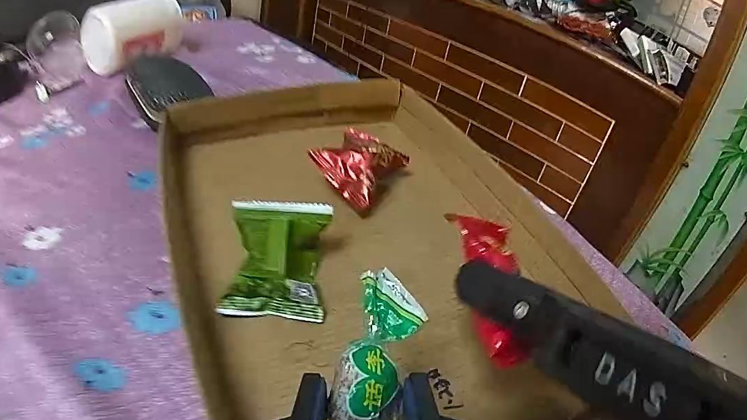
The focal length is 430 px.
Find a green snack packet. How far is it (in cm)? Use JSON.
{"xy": [273, 281], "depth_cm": 20.0}
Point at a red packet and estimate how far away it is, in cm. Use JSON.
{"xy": [481, 238], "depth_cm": 18.1}
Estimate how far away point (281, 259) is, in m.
0.200
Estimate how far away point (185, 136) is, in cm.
29.5
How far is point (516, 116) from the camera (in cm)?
83.8
